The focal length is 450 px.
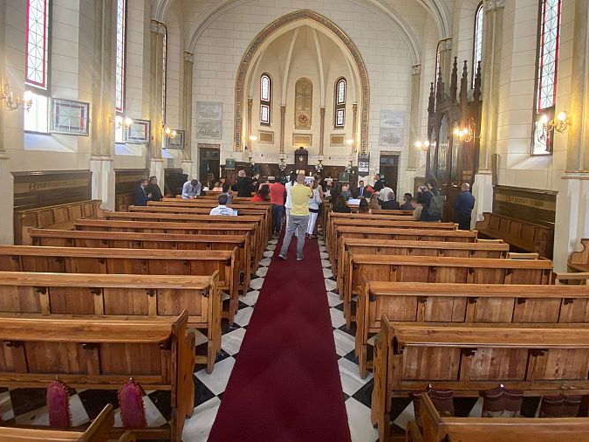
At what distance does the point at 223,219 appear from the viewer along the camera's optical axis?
24.7ft

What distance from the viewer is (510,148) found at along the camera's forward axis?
980 cm

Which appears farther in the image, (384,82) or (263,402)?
(384,82)

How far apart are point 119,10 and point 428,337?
1396 cm

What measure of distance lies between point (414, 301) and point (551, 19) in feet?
26.7

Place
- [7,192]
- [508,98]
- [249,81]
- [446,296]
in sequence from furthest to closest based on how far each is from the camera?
[249,81] → [508,98] → [7,192] → [446,296]

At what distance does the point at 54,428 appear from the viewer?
8.05ft

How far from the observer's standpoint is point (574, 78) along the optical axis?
6942mm

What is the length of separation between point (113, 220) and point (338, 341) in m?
4.73

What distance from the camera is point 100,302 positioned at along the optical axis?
3.80m

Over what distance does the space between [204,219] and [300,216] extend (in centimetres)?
162

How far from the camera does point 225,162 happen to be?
20885mm

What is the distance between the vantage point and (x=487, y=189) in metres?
10.6

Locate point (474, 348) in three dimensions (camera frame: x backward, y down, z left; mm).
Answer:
(-2667, 781, -1106)

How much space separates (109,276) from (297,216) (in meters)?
4.06

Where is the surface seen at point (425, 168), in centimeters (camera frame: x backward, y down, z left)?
(-1742, -210, -523)

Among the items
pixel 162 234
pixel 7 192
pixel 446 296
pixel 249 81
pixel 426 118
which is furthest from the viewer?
pixel 249 81

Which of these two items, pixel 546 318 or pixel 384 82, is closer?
pixel 546 318

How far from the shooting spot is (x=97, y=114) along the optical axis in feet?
36.9

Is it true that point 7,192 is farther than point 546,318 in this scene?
Yes

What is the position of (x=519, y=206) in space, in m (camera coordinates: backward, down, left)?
(-9.29, -0.31, -4.86)

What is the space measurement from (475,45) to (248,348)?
1243 centimetres

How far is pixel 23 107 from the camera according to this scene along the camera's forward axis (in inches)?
334
